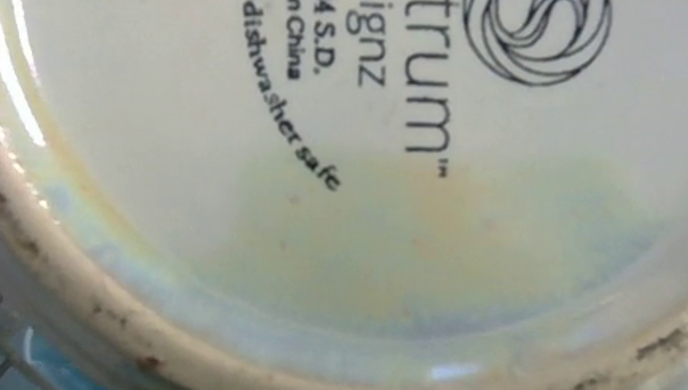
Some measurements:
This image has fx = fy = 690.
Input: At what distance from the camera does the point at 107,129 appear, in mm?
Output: around 66 mm
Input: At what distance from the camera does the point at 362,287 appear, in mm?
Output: around 62 mm
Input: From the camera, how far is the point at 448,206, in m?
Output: around 0.064 m
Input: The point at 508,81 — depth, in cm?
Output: around 6.6 cm
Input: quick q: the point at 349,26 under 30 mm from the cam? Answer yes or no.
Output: no
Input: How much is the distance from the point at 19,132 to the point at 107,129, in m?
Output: around 0.007 m
